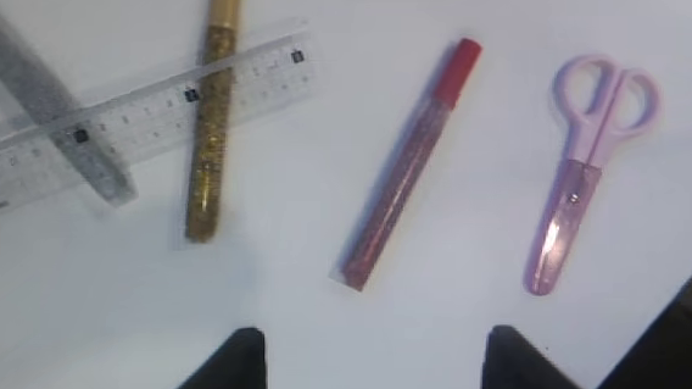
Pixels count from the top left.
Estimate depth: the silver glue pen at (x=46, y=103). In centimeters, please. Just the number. 26.8
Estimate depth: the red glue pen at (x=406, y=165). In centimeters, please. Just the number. 28.3
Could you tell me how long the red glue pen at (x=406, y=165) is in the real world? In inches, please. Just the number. 5.1
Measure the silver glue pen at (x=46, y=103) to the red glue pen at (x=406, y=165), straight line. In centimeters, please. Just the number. 16.3
